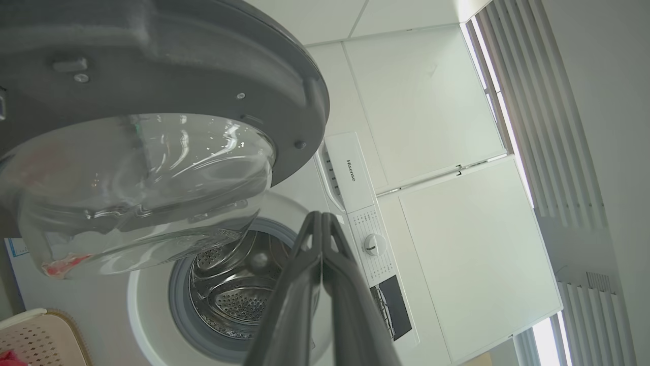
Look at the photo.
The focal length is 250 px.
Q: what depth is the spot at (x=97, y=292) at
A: About 46.9 cm
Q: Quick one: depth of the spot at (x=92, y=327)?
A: About 45.9 cm
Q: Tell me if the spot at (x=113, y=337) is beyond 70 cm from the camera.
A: No
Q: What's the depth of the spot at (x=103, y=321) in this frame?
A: About 46.5 cm
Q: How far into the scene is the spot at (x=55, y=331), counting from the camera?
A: About 44.4 cm
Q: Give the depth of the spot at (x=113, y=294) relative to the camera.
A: About 47.5 cm
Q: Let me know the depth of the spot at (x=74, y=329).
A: About 45.3 cm
